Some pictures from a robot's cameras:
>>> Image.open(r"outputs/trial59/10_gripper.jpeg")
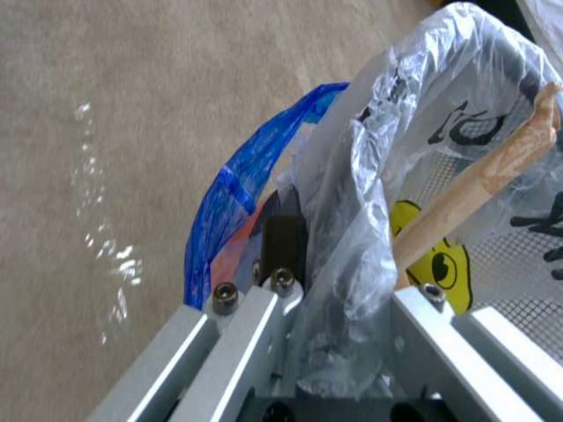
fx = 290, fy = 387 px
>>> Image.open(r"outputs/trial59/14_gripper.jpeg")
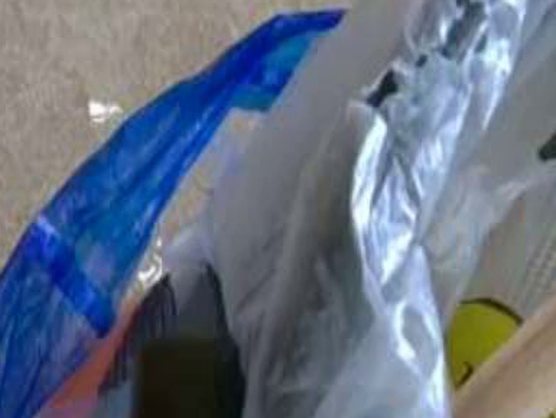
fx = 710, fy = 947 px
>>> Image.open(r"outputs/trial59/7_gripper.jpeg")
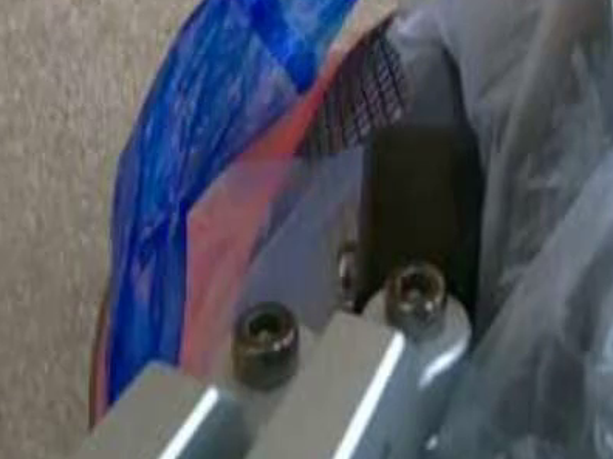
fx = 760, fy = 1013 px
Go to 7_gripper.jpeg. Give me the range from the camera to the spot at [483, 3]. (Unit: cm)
Roughly 13.9 centimetres from the viewpoint.
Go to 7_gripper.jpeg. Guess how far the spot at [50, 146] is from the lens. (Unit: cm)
40.7 centimetres, roughly.
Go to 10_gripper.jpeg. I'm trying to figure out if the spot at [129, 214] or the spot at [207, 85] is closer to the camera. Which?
The spot at [129, 214] is closer to the camera.
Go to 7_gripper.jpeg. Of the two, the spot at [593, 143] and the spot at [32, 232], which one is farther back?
The spot at [32, 232] is more distant.
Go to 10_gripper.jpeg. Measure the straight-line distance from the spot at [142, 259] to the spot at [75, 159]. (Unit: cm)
Around 14.6 centimetres.
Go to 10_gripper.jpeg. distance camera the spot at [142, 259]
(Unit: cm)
About 42.6 centimetres.
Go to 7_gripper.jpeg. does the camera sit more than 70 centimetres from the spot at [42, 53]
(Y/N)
N
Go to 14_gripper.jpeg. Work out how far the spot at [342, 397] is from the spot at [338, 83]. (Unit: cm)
roughly 5.9 centimetres
